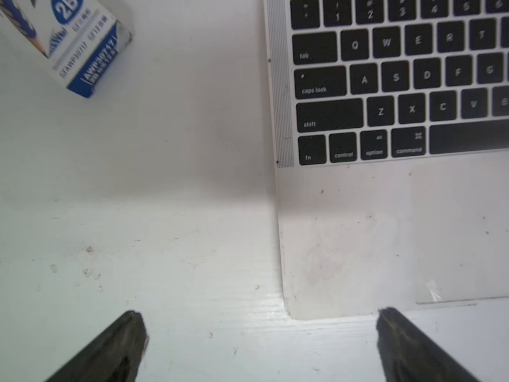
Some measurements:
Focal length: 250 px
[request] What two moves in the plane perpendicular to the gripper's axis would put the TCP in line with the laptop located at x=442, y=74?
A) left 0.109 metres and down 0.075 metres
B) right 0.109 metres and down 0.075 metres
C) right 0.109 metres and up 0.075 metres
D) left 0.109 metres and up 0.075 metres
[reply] C
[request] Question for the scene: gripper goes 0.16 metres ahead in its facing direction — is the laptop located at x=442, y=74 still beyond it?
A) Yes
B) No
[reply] B
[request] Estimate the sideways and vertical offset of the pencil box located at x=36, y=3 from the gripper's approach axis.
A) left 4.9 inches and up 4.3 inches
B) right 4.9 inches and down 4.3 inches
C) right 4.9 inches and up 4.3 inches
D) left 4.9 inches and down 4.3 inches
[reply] A
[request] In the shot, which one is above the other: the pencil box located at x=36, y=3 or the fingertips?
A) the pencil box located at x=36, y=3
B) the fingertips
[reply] A
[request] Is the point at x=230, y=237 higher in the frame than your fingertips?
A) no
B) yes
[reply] B
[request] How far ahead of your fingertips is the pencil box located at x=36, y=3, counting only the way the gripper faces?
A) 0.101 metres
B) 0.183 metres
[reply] A
